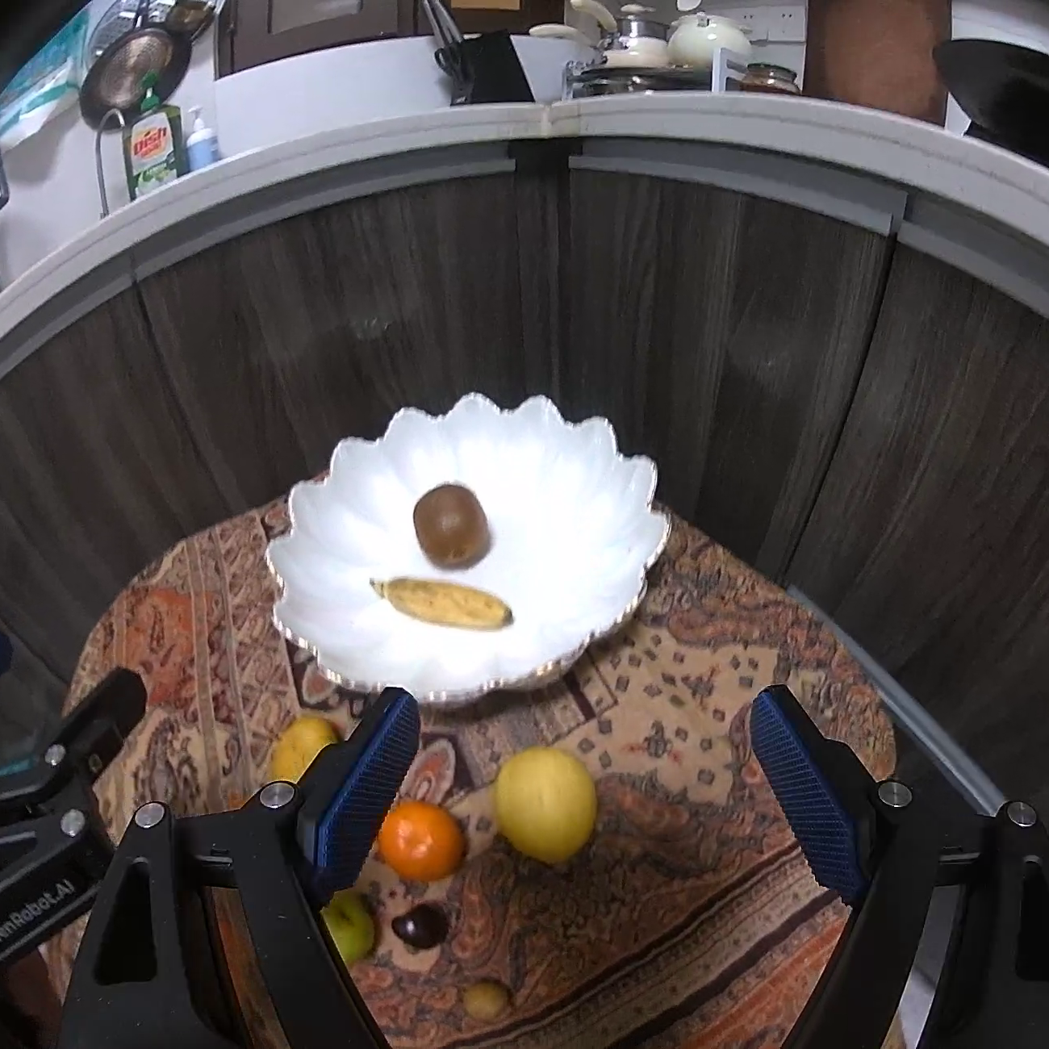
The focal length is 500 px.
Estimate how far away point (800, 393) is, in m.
0.327
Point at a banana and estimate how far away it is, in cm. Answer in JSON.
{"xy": [440, 603], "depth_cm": 32.1}
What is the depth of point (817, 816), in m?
0.073
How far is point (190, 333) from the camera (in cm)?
32.5
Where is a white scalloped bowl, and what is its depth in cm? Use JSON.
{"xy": [578, 533], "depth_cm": 38.9}
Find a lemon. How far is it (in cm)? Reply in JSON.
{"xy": [543, 791], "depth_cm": 22.4}
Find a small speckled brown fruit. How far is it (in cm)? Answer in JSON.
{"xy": [449, 515], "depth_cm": 35.1}
